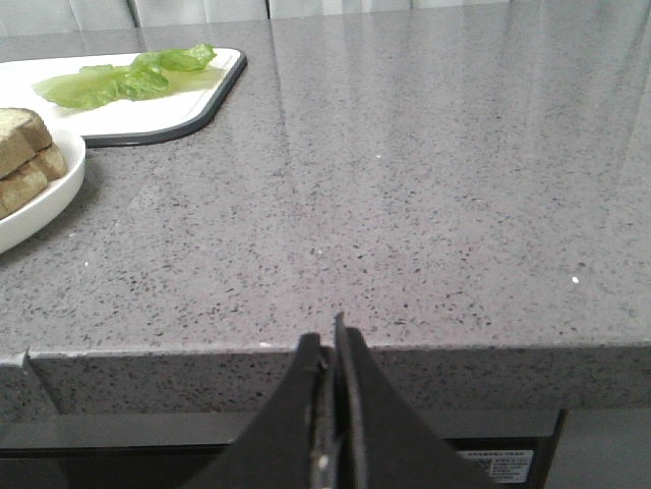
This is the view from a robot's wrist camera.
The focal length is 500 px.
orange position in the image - Not in view
